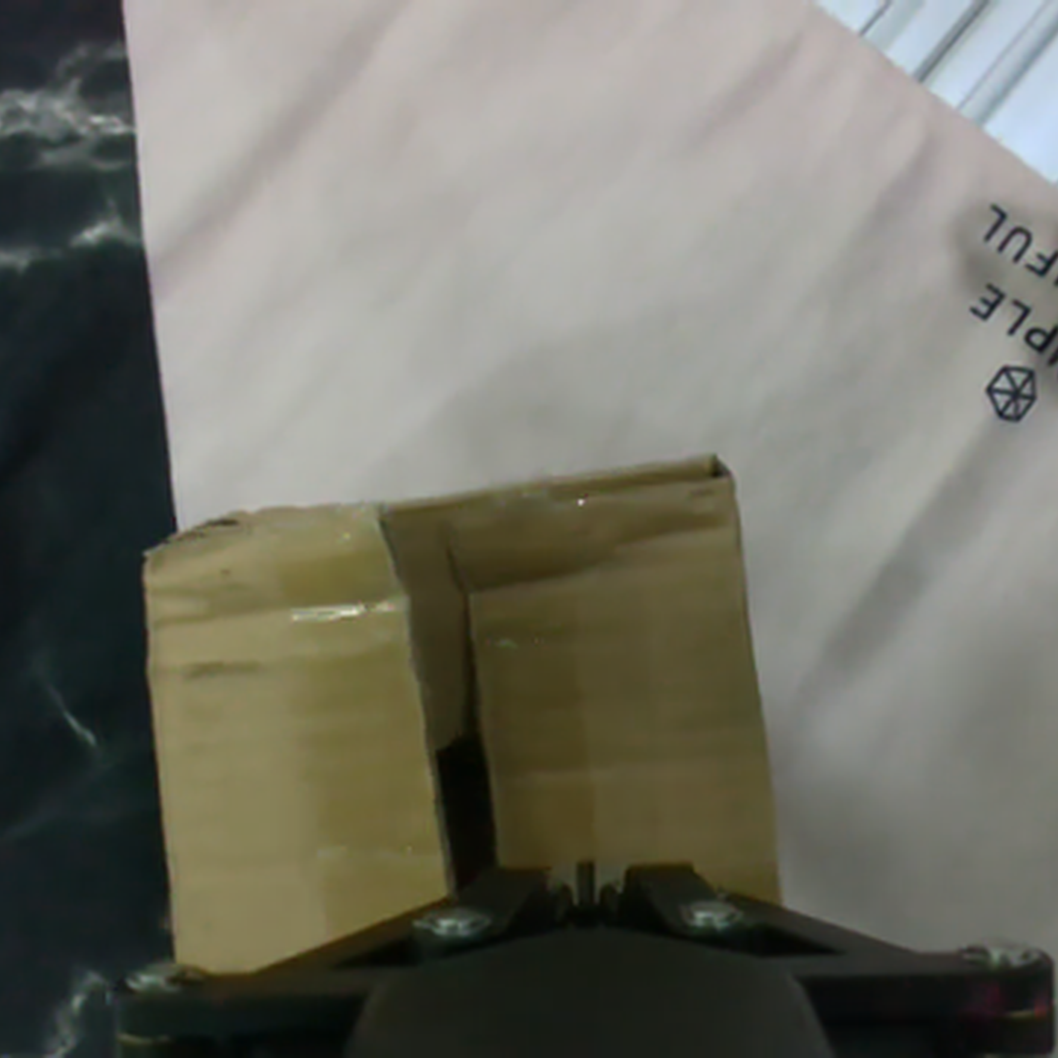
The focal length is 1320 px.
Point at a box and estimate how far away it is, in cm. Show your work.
Pixel: (545, 665)
Edge pixels: (158, 752), (753, 681)
Apparent size = sqrt((753 - 158)^2 + (752 - 681)^2) = 599 px
True size: about 11.5 cm
Distance = focal length * true size / apparent size = 1320 * 11.5 / 599 = 25.3 cm
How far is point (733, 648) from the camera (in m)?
0.266
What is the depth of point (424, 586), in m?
0.259
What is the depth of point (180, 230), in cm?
39.5
